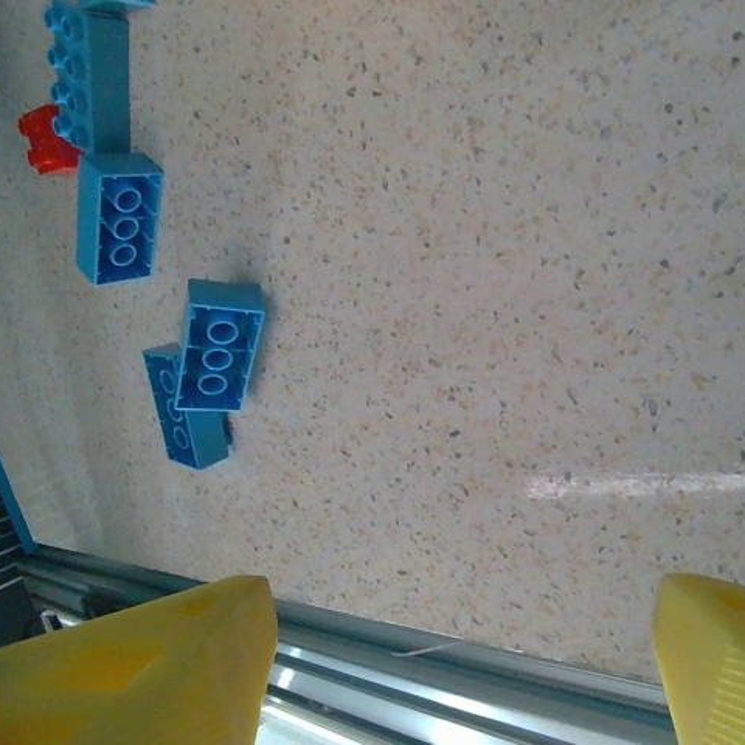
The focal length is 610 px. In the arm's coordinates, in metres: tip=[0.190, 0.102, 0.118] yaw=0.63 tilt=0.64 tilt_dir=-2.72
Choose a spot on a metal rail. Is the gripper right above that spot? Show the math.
Metal rail: pixel (421, 675)
Where the gripper would land: (683, 394)
Gap right in the image ≈ -0.110 m
Gap up in the image ≈ -0.175 m
Image right, in the arm's axes = (cos(yaw), sin(yaw)) = (cos(0.63), sin(0.63)) = (0.808, 0.589)
Image up, in the arm's axes = (-sin(yaw), cos(yaw)) = (-0.589, 0.808)
Move = gap right · image right + gap up · image up = -0.110 · (0.808, 0.589) + (-0.175) · (-0.589, 0.808) = (0.014, -0.206) m
New position = tip + move = (0.190, 0.102) + (0.014, -0.206) = (0.204, -0.104) m
Length of the move = √(0.014² + (-0.206)²) = 0.206 m
Lined up (within 0.02 m)? 0.206 ≥ 0.02, so no
